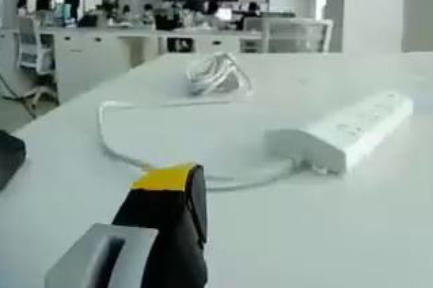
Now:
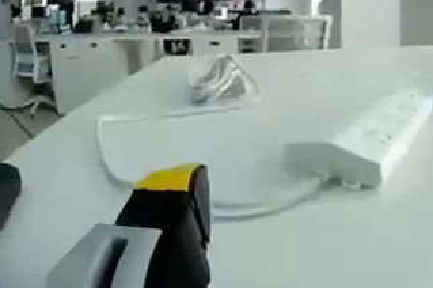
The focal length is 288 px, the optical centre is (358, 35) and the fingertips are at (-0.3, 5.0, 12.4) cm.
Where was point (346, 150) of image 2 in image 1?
[318, 138]
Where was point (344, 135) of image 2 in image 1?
[318, 126]
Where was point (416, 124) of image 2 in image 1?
[390, 121]
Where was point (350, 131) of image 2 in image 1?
[325, 122]
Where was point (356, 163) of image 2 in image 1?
[325, 151]
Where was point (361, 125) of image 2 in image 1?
[336, 119]
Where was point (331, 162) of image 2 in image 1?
[305, 149]
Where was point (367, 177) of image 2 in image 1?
[333, 163]
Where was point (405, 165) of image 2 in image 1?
[377, 157]
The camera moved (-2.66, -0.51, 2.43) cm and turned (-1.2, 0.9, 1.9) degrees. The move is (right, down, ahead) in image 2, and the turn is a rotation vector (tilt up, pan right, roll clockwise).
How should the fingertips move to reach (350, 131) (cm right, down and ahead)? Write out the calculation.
In image 1: (325, 122)
Lens distortion: small
With the camera's turn undone = (325, 122) rotated by (1.2, -0.9, -1.9) degrees = (323, 117)
Shift in x = 323 - 350 = -27 px
Pixels from centre = 323 - 358 = -35 px
Depth = (focal length * move right - pixels from centre * move ahead) / shift = (288 * (-2.66) - (-35) * 2.43) / (-27) = (-766.08 - (-85.05)) / (-27) = -681.03 / (-27) = 25.2 cm
Right of the camera ~ -0.7 cm
Down from the camera ~ 8.7 cm
Offset = (right, down, depth) - fingertips = (-0.7, 8.7, 25.2) - (-0.3, 5.0, 12.4) = (-0.4, 3.7, 12.8) cm
Would the fingertips close on that exact spot? no
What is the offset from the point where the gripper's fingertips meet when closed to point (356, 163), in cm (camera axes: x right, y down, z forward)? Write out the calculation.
In image 1: (325, 151)
Lens distortion: significant, but it mostly cancels in the depth
With the camera's turn undone = (325, 151) rotated by (1.2, -0.9, -1.9) degrees = (324, 145)
Shift in x = 324 - 356 = -32 px
Pixels from centre = 324 - 358 = -34 px
Depth = (focal length * move right - pixels from centre * move ahead) / shift = (288 * (-2.66) - (-34) * 2.43) / (-32) = (-766.08 - (-82.62)) / (-32) = -683.46 / (-32) = 21.4 cm
Right of the camera ~ -0.2 cm
Down from the camera ~ 10.2 cm
Offset = (right, down, depth) - fingertips = (-0.2, 10.2, 21.4) - (-0.3, 5.0, 12.4) = (0.1, 5.2, 9.0) cm
Would the fingertips close on that exact spot? no
